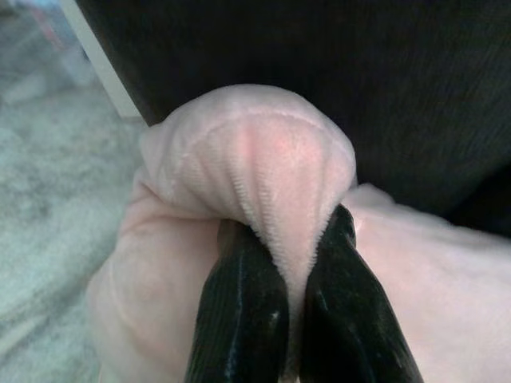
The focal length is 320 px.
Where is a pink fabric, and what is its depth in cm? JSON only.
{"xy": [249, 155], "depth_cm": 6.6}
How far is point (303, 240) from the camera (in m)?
0.063
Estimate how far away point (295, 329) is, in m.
0.064
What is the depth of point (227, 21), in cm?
9.0
